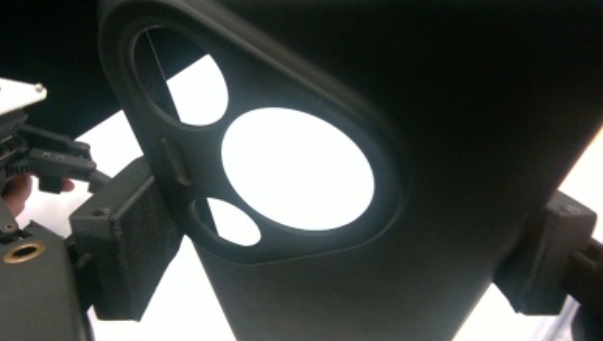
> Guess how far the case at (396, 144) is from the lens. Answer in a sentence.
It's 63 mm away.
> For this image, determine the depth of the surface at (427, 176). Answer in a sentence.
It's about 66 mm away.
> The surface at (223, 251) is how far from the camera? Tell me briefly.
91 mm.
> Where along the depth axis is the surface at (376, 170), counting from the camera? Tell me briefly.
66 mm, roughly.
